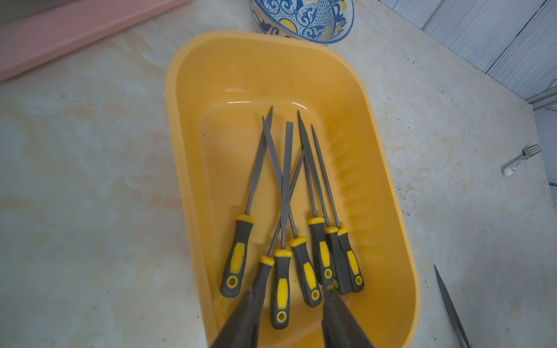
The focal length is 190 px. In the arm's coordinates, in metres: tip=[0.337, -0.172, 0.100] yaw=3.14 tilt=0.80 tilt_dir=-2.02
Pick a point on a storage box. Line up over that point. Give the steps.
Storage box: at (377, 151)
Where the gripper would land: (246, 267)
Offset right in the picture ~ 0.102 m
Offset up in the picture ~ 0.092 m
Picture right, in the arm's axes = (cos(yaw), sin(yaw)) = (cos(3.14), sin(3.14)) = (-1.000, 0.002)
Picture up, in the arm's axes = (-sin(yaw), cos(yaw)) = (-0.002, -1.000)
Move = offset right * picture right + offset up * picture up = 0.102 * (-1.000, 0.002) + 0.092 * (-0.002, -1.000) = (-0.102, -0.092) m
New position = tip + move = (0.337, -0.172) + (-0.102, -0.092) = (0.235, -0.264) m
Distance to move = sqrt((-0.102)**2 + (-0.092)**2) = 0.137 m
Lined up to begin with (within 0.02 m)? 0.137 >= 0.02, so no
